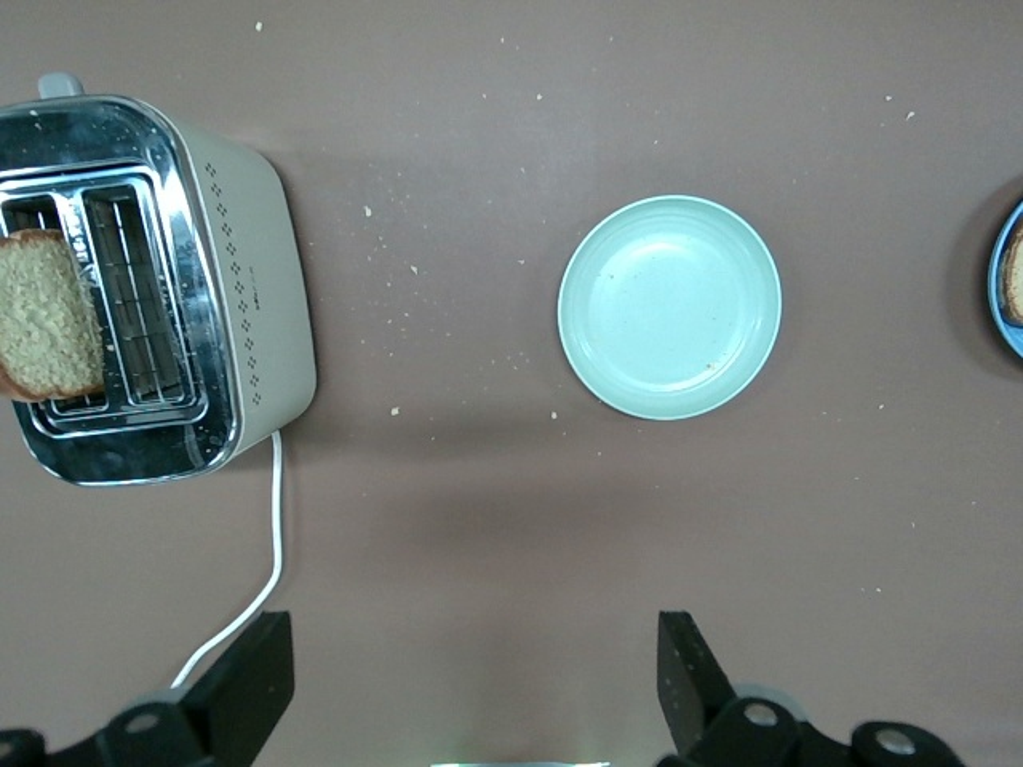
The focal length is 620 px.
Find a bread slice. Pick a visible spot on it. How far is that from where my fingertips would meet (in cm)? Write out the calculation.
Where the fingertips would meet: pixel (477, 624), depth: about 16.4 cm
Bread slice: pixel (51, 342), depth: about 38.8 cm
Forward = object depth - fingertip depth = 38.8 - 16.4 = 22.4 cm
Right of the fingertips: about -28.4 cm
Down from the fingertips: about -9.2 cm
Distance = sqrt(forward^2 + right^2 + down^2) = sqrt(22.4^2 + (-28.4)^2 + (-9.2)^2) = 37.3 cm
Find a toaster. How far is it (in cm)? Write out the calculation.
Location: (171, 216)
Edges: (142, 100), (172, 478)
Apparent size = sqrt((172 - 142)^2 + (478 - 100)^2) = 379 px
True size: about 24.0 cm
Distance = focal length * true size / apparent size = 620 * 24.0 / 379 = 39.3 cm
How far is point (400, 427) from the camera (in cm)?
59.6
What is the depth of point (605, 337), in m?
0.571
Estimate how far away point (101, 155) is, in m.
0.375
